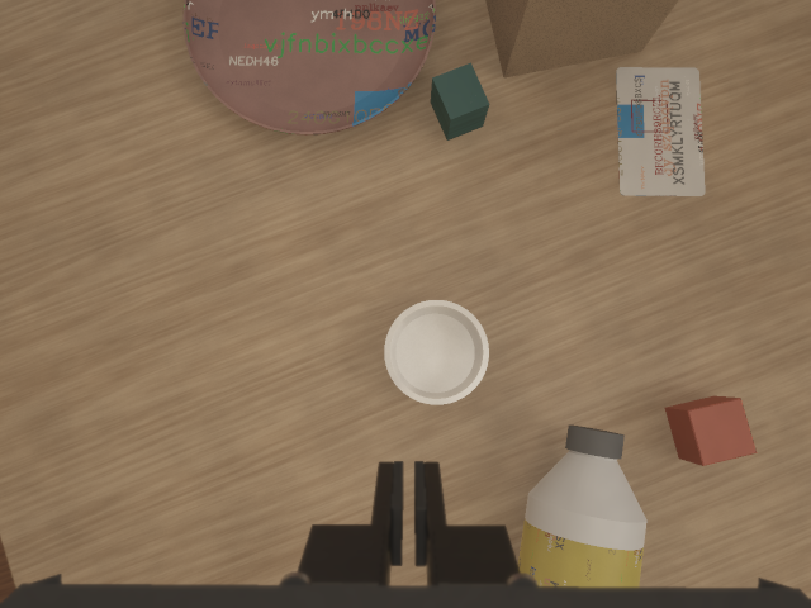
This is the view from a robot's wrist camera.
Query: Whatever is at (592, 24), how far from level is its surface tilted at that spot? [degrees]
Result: ~90 degrees
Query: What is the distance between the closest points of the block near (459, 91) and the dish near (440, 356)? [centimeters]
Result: ~10.6 centimeters
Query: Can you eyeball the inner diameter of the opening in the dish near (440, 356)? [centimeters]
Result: ~5.4 centimeters
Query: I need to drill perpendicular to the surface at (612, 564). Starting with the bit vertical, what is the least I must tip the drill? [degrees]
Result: ~14 degrees
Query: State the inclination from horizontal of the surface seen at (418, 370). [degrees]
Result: ~0 degrees
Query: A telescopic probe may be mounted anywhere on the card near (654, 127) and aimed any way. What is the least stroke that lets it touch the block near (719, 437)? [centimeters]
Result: ~12.5 centimeters
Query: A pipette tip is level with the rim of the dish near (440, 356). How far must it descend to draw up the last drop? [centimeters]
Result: ~1.8 centimeters
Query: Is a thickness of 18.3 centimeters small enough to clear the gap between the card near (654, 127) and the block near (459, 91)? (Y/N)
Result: N
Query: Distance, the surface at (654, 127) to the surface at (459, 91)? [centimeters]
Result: ~13.2 centimeters
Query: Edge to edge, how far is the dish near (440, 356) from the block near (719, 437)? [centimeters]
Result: ~11.3 centimeters
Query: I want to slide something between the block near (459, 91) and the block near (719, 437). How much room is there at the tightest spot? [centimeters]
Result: ~20.9 centimeters
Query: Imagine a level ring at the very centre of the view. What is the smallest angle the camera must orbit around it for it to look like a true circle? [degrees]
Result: ~7 degrees
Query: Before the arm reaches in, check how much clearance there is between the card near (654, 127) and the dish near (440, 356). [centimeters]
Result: ~12.7 centimeters
